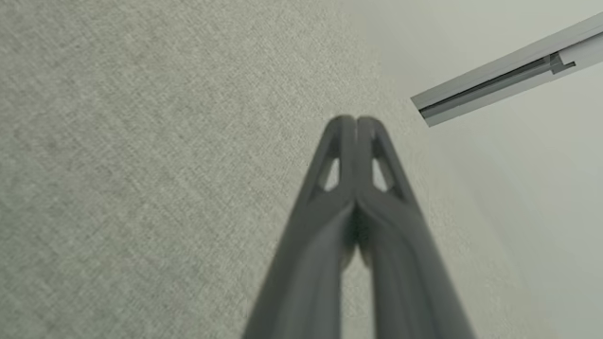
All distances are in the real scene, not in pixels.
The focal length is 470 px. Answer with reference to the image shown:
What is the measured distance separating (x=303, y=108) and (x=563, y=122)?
61.6 centimetres

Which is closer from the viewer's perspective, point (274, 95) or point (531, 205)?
point (274, 95)

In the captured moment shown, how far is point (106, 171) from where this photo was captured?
0.549ft

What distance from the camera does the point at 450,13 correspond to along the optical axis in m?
0.66

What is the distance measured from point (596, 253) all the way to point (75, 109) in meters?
0.95

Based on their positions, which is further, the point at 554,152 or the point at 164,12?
the point at 554,152

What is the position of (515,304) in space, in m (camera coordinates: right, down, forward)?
(0.202, 0.128, 0.435)

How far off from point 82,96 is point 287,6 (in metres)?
0.16

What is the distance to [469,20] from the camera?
2.141 ft

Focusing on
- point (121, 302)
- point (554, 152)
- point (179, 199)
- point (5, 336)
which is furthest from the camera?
point (554, 152)

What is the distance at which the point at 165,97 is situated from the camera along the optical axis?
0.20m

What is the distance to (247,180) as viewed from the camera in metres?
0.22

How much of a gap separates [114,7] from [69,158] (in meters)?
0.07

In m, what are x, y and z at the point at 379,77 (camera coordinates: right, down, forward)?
(0.064, -0.076, 0.371)

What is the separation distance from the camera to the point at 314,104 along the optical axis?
278 mm

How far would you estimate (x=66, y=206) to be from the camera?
0.15 meters

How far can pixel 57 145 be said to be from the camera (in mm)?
158

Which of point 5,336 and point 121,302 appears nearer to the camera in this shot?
point 5,336

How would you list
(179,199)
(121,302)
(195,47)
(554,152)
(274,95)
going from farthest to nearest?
1. (554,152)
2. (274,95)
3. (195,47)
4. (179,199)
5. (121,302)

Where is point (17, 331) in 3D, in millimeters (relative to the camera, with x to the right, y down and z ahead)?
(-74, 42, 138)

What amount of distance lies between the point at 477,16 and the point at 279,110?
0.52 metres

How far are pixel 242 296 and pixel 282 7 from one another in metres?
0.18

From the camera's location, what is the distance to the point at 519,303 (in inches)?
17.61
